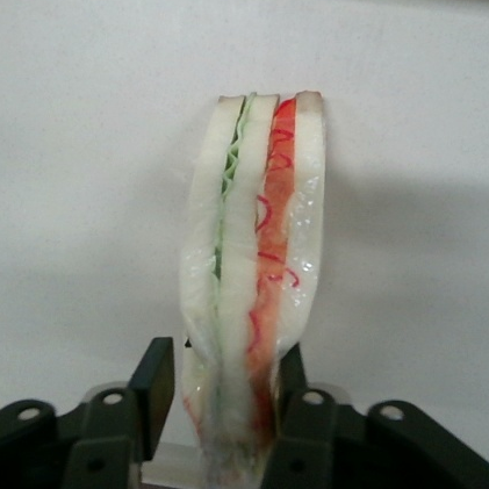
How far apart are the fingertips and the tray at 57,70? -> 15.2 centimetres
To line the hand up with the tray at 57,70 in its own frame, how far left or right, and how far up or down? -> left by 8.2 centimetres, up by 11.1 centimetres
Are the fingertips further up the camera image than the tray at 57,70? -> no
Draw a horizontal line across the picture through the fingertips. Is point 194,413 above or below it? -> below
